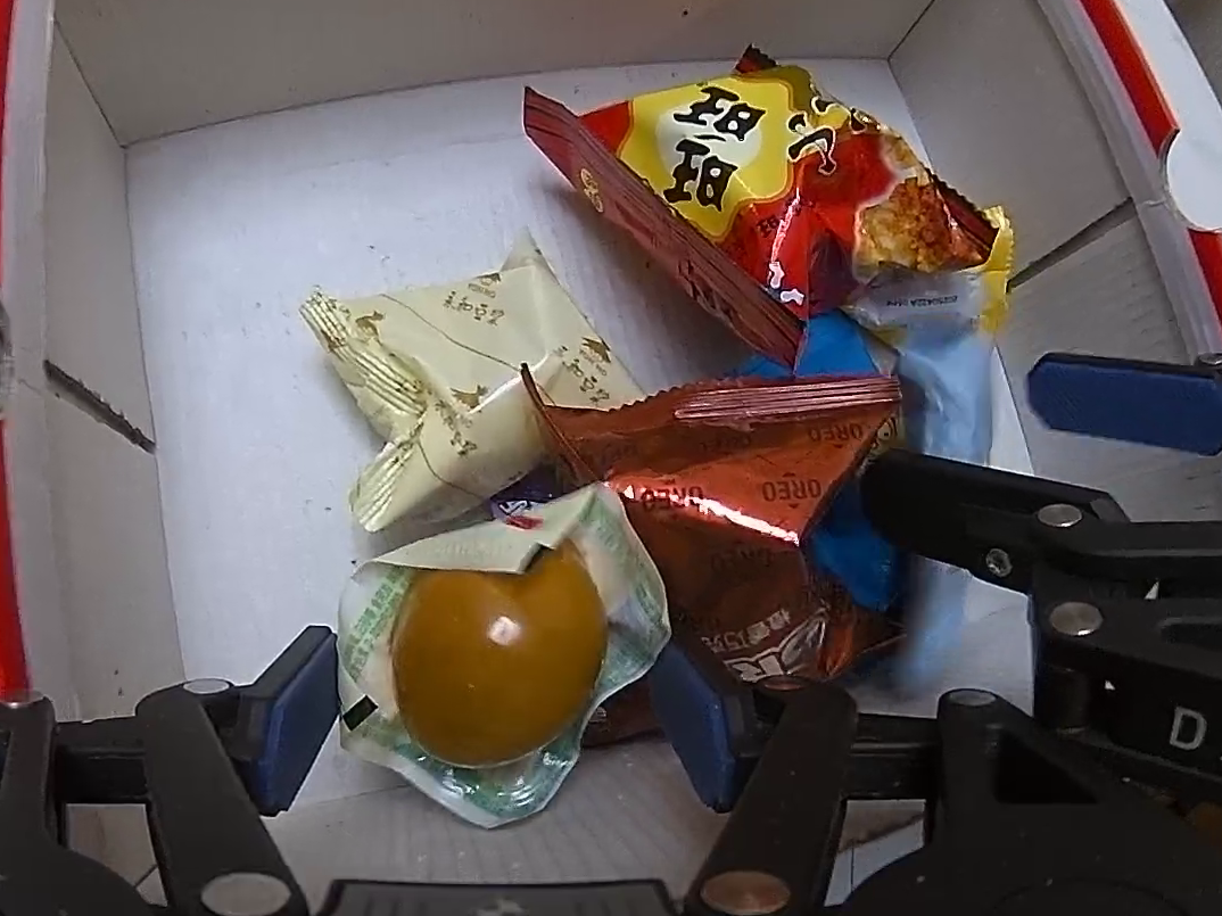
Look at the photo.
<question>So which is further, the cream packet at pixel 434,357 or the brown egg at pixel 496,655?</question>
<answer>The cream packet is further away.</answer>
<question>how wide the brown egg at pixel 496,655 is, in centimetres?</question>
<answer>Probably around 3.7 cm.</answer>
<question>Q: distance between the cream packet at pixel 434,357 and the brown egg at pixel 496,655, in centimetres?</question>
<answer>roughly 8.2 cm</answer>
